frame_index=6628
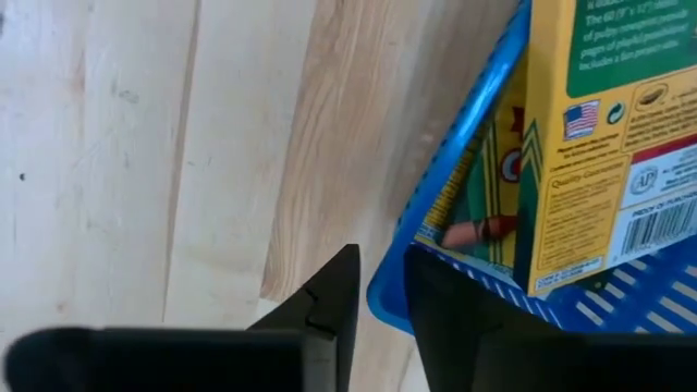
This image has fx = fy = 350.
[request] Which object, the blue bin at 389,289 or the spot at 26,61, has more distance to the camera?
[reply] the spot at 26,61
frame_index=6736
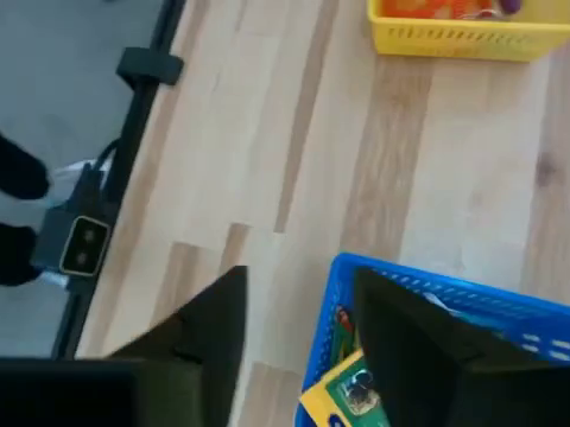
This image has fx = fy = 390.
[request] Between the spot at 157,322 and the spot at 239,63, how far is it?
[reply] about 9.1 inches
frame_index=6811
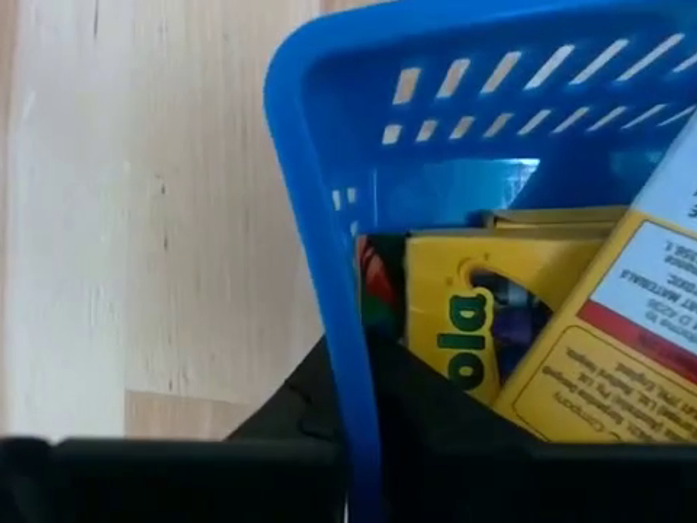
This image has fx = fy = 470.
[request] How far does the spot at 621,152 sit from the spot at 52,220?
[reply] about 5.5 inches
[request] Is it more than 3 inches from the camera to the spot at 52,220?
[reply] yes
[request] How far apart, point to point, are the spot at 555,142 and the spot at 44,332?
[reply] about 5.4 inches
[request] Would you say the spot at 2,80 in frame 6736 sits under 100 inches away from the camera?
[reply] yes
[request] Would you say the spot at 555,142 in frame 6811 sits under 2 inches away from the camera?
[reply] no
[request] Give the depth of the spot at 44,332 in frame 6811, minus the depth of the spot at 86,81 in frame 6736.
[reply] -36.4 inches
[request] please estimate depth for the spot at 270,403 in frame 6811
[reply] about 2.7 inches
